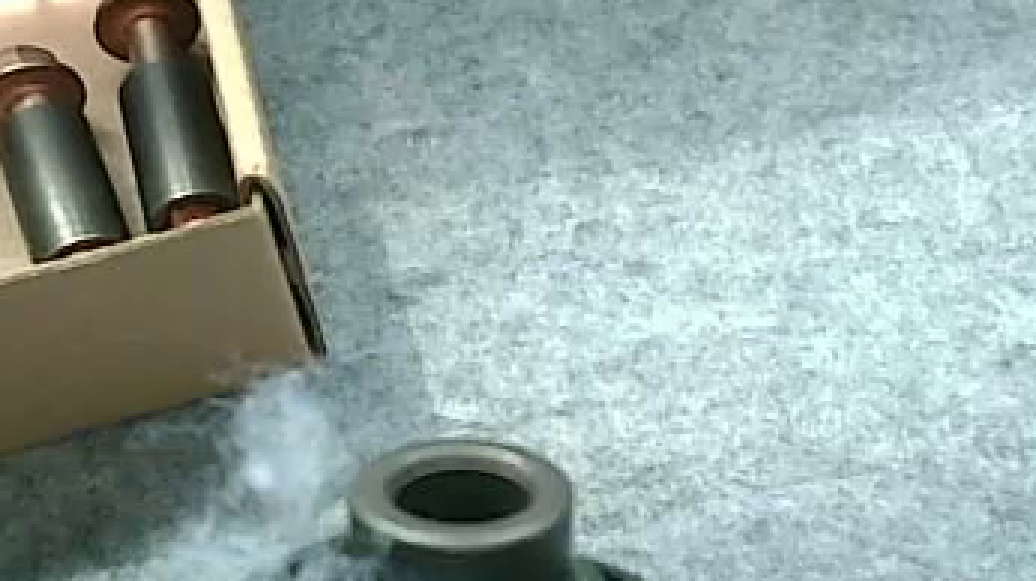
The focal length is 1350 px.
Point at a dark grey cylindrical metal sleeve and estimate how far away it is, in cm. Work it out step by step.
Location: (67, 208)
Edges: (10, 194), (100, 160)
Apparent size = sqrt((100 - 10)^2 + (194 - 160)^2) = 96 px
Physical size ≈ 1.7 cm
Depth = focal length * physical size / apparent size = 1350 * 1.7 / 96 = 23.9 cm
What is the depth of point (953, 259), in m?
0.250
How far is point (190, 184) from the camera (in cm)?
24.2
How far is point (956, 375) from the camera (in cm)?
23.7
